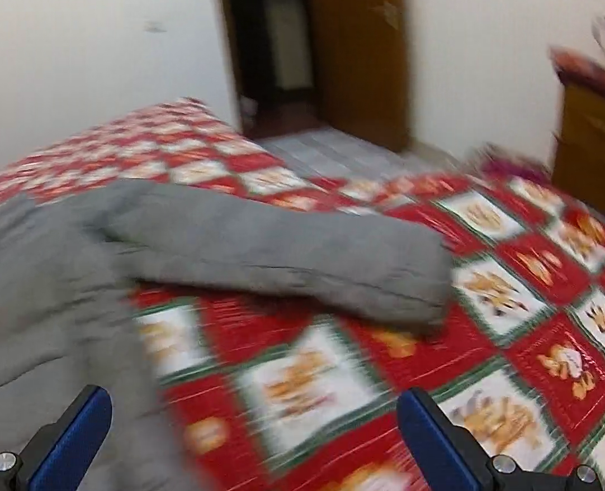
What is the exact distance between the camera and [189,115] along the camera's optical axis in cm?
95.5

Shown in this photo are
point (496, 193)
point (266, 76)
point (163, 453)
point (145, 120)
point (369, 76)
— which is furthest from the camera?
point (266, 76)

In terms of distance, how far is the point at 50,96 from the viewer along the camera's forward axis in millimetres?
1607

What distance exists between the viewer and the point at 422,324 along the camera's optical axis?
0.215 meters

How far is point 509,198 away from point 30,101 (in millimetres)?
2423

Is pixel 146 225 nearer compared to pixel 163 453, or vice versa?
pixel 163 453

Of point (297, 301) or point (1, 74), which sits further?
point (1, 74)

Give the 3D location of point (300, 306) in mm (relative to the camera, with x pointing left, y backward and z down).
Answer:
(1, -249, 44)

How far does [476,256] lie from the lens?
291mm

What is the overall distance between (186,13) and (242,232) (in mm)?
2218

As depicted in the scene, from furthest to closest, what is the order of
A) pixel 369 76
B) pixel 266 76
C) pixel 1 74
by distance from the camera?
pixel 266 76 > pixel 369 76 > pixel 1 74

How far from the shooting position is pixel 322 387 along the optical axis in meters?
0.190

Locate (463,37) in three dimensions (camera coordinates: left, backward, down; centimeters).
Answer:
(-89.1, -145.4, -112.4)

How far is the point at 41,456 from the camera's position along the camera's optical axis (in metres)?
0.055

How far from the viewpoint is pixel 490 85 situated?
1449 millimetres

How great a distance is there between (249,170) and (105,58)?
76.30 inches

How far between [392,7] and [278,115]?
1.869 metres

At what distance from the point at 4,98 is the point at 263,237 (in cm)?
233.2

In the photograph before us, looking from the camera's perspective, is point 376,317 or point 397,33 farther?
point 397,33

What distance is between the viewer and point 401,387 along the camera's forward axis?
18.6 centimetres

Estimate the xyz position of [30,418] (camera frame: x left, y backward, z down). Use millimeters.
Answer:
(178, -154, 111)

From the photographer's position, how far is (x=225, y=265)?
0.925 ft

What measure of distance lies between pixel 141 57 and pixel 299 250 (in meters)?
2.193
